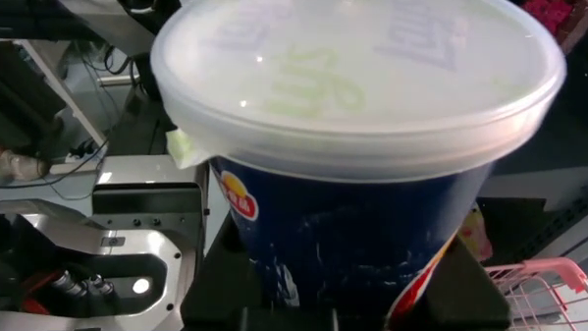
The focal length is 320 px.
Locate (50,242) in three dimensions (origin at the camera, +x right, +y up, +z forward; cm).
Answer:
(-25.9, -8.2, 34.5)

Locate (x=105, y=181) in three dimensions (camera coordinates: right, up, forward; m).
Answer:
(-0.248, -0.021, 0.426)

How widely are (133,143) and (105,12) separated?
0.566 feet

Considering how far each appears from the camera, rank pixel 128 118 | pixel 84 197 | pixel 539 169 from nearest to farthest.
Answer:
pixel 539 169
pixel 128 118
pixel 84 197

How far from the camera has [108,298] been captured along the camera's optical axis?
360 mm

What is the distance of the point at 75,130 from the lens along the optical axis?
177.3 cm

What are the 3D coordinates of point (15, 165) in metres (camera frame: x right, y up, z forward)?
(-1.388, 0.000, 1.622)

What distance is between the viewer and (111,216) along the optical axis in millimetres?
423

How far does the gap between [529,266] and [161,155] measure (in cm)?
56.8

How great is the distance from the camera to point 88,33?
0.435 m

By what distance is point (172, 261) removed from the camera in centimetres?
37.5

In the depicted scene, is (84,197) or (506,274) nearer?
(506,274)

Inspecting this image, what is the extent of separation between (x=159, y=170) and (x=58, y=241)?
13.8cm

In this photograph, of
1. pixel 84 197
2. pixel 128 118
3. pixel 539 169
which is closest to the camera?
pixel 539 169

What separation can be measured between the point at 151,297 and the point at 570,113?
0.559 m

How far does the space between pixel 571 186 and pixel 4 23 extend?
726 millimetres

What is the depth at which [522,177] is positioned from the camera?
35.0 cm

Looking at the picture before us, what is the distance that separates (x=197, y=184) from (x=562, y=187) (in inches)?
17.62

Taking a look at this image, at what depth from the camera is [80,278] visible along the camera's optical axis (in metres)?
0.363

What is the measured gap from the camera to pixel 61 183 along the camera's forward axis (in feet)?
5.348

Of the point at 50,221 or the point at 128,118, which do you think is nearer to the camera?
the point at 50,221

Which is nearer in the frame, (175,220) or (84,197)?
(175,220)

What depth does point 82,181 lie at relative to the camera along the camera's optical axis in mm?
1618
